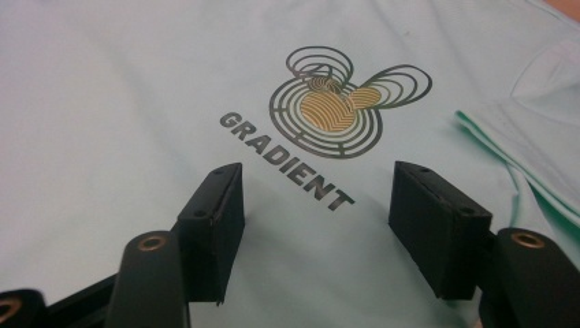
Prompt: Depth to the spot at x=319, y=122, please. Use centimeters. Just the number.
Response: 13

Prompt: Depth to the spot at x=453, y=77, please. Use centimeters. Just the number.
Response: 15

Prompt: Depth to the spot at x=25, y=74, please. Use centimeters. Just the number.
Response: 15

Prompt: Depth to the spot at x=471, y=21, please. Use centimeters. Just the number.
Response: 17

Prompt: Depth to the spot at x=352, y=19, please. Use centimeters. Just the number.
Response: 17

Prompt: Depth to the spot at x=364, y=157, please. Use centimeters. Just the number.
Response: 12

